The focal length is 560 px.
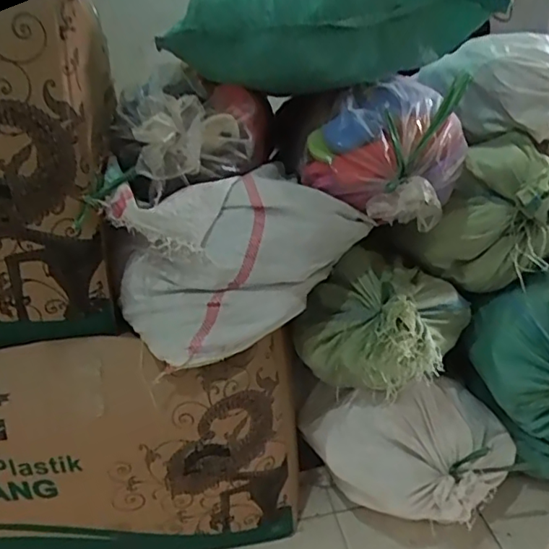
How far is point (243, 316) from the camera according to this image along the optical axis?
877 millimetres

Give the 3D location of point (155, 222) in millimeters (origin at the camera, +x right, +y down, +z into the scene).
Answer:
(-168, -74, 800)

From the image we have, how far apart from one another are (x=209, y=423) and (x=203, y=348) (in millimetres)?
147

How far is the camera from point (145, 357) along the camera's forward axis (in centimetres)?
89.4

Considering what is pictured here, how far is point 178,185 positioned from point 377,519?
793 mm

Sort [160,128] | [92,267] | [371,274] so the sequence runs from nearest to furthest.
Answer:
1. [160,128]
2. [92,267]
3. [371,274]

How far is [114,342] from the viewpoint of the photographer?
922 mm

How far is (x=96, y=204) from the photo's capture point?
83.3 cm

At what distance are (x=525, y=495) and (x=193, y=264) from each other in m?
0.863

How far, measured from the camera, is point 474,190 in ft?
3.256

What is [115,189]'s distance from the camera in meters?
0.832

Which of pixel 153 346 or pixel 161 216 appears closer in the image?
pixel 161 216

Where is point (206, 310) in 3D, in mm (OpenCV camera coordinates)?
(-103, 55, 853)

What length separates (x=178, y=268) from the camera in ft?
2.825

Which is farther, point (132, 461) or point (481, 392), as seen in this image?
point (481, 392)

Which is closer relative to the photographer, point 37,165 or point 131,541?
point 37,165

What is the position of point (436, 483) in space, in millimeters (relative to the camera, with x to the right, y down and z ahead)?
(292, 377, 1017)

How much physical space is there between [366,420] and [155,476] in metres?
0.397

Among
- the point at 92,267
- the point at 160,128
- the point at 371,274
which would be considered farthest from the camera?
the point at 371,274

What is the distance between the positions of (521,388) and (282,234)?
517 mm

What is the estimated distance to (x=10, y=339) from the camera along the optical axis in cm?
89.2

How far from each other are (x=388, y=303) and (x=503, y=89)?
18.18 inches

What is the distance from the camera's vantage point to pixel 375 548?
1.105m
